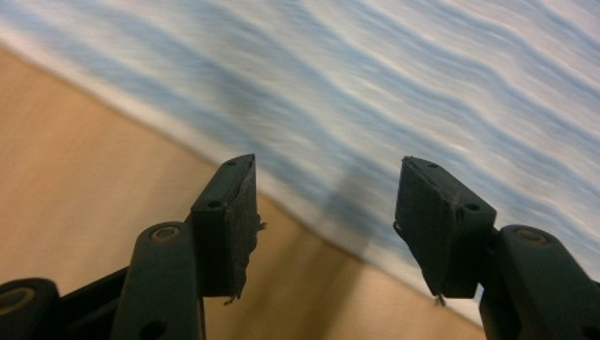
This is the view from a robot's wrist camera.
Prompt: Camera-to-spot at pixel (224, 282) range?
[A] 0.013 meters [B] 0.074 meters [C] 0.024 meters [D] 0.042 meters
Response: B

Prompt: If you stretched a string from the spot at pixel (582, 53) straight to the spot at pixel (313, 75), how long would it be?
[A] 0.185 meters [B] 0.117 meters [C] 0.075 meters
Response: B

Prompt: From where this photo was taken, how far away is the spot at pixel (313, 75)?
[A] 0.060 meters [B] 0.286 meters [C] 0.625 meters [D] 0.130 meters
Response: D

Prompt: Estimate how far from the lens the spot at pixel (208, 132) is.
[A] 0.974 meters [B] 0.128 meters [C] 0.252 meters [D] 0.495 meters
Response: B

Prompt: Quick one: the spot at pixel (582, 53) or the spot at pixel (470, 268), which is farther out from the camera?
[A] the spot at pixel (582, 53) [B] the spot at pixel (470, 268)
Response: A

